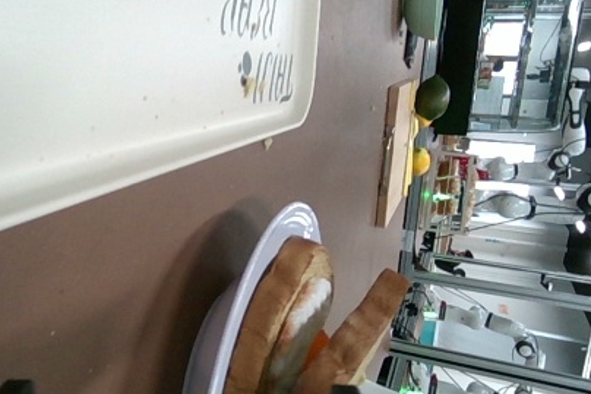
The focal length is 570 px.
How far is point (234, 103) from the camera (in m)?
0.30
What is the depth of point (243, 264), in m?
0.36
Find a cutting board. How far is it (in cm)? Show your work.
Location: (400, 98)
Opposite edges: (391, 218), (404, 83)
Apparent size = sqrt((404 - 391)^2 + (218 - 83)^2) = 136 px
Physical size ≈ 24.5 cm
Distance = focal length * physical size / apparent size = 570 * 24.5 / 136 = 102.7 cm
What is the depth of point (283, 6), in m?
0.36
